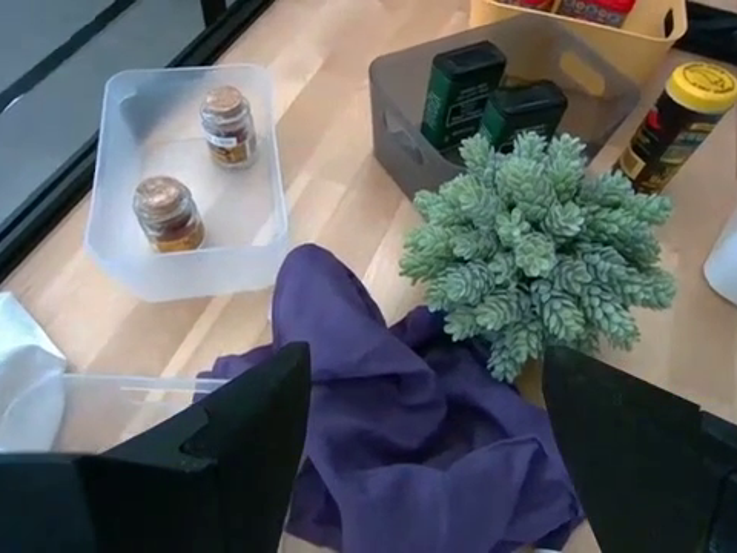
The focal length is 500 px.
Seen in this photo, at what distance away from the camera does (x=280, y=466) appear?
83 millimetres

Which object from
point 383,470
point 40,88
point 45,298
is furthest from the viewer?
point 40,88

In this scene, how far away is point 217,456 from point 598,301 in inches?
9.58

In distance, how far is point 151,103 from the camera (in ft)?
1.370

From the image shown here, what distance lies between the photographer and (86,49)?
1.840 metres

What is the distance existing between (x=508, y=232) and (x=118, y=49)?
2.052 meters

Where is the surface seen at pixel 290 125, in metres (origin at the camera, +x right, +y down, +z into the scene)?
(-0.073, -0.143, 0.472)

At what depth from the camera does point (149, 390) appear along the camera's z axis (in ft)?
1.068

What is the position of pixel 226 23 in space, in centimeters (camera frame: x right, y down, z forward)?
(-15.2, -27.0, 53.1)

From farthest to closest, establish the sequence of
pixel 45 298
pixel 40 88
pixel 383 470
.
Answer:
pixel 40 88 > pixel 45 298 > pixel 383 470

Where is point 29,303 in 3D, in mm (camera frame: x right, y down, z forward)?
(-241, 19, 351)

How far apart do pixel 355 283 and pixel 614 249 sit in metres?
0.148

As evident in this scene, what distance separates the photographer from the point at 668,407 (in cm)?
7.2

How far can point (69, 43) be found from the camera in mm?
1850

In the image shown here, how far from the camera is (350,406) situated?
250mm

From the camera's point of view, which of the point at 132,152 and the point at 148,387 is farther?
the point at 132,152

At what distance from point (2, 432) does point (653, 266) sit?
1.186ft

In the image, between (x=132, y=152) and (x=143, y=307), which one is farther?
(x=132, y=152)

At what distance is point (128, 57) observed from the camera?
1829 millimetres

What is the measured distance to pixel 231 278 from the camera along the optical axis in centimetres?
34.9

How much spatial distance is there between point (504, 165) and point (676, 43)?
1.568 ft

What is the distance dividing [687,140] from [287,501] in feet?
1.412
